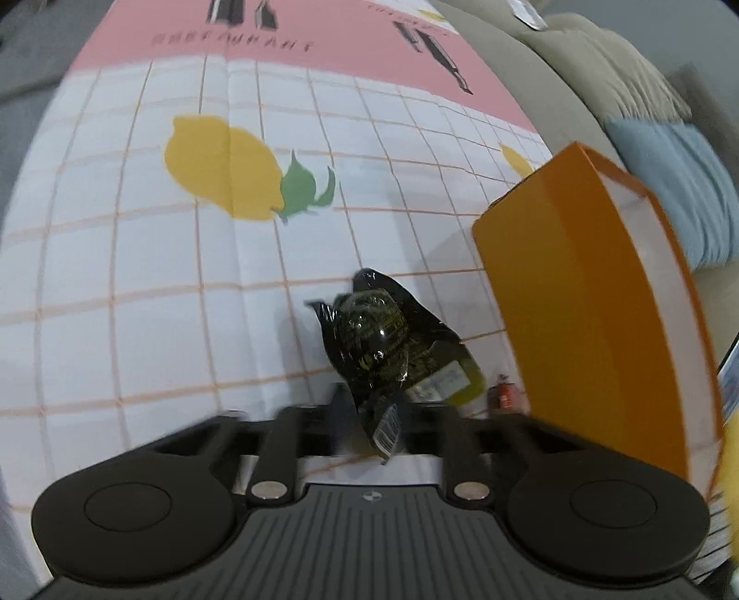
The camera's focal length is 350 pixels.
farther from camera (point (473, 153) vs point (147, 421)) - Point (473, 153).
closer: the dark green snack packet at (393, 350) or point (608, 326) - The dark green snack packet at (393, 350).
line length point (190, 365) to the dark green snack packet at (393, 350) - 0.09 m.
